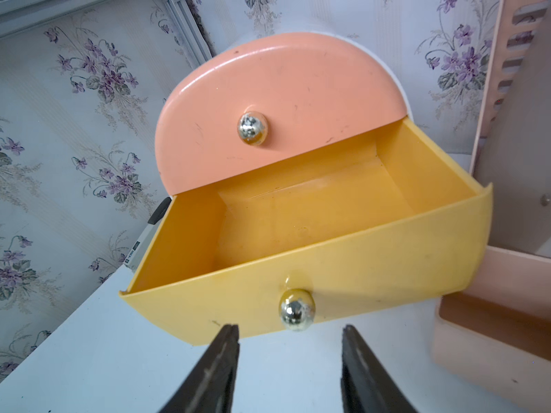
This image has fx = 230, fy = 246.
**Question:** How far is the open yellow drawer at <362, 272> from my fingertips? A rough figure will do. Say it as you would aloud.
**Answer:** six centimetres

